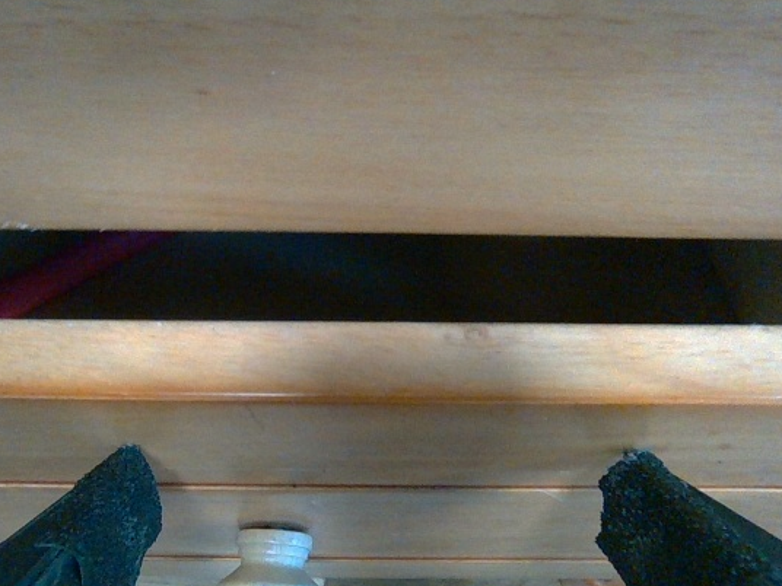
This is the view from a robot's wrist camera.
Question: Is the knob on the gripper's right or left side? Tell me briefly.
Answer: Easy: left.

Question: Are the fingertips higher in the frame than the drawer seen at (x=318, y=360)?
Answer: No.

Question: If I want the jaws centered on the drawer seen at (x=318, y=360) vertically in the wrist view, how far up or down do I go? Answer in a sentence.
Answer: Go 1.1 inches up.

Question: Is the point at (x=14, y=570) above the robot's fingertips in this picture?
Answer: No.

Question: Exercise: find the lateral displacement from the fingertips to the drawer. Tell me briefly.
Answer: 0.3 inches to the left or so.

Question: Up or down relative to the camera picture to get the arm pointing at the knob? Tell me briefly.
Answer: Should be down.

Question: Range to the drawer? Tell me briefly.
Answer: 3.0 inches.

